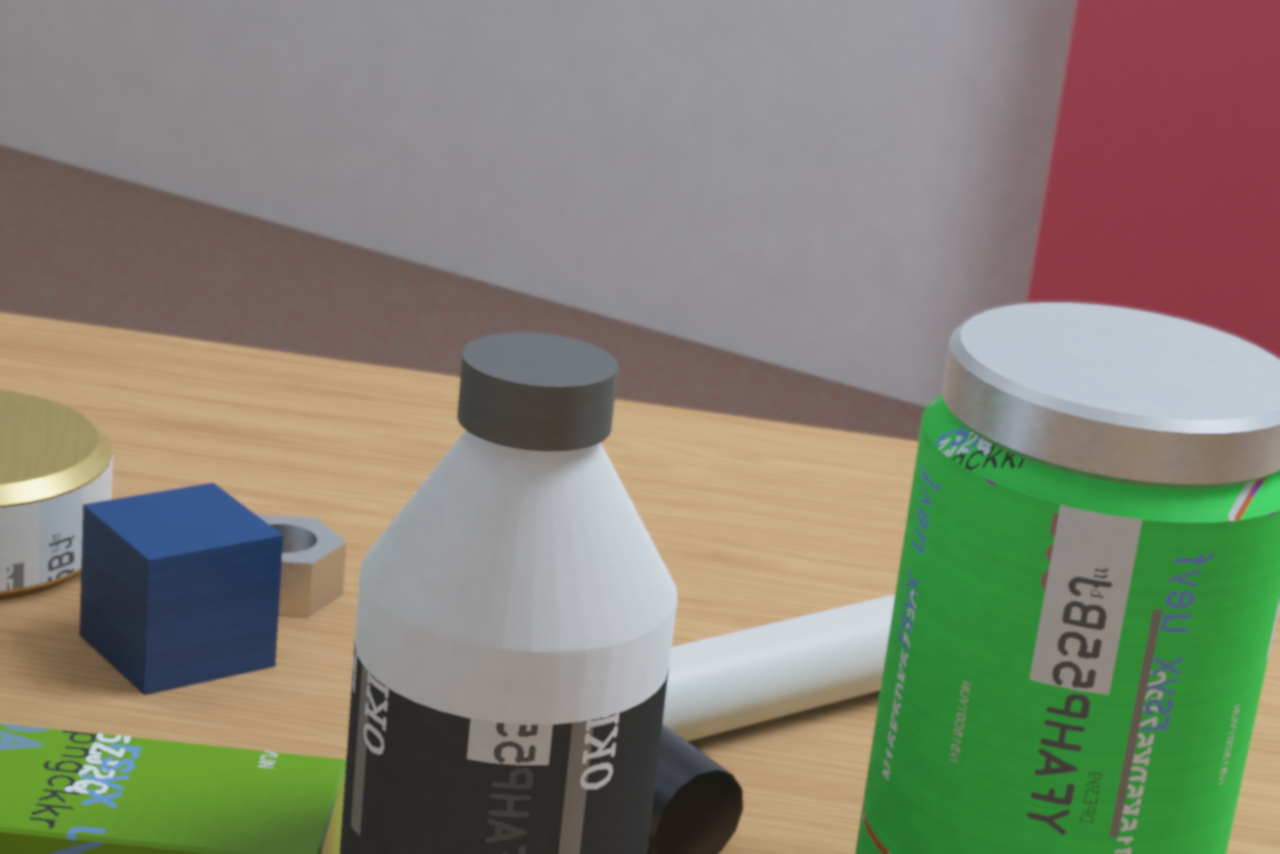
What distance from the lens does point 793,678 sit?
67.2cm

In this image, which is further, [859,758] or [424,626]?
[859,758]

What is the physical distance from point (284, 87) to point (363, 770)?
2913 mm

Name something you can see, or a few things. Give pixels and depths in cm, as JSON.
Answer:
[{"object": "bottle", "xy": [512, 630], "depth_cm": 46.9}]

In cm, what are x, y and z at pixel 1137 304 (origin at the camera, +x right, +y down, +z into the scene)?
(52.1, -12.8, 263.8)

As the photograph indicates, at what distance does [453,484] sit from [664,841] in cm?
15.4

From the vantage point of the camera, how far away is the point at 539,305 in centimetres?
318.6

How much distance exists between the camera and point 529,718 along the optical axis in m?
0.474

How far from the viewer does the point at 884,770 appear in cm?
55.6

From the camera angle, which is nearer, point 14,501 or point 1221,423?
point 1221,423

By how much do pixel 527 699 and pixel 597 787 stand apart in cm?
2.6

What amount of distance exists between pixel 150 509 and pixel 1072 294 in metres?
2.058

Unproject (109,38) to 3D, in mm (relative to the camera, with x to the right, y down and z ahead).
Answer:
(-729, -534, 3458)

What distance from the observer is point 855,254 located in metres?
2.976

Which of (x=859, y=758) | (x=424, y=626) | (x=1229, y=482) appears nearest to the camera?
(x=424, y=626)

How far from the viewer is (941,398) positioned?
54.7 cm

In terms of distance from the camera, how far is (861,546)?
80.4 centimetres

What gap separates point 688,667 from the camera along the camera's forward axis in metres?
0.656
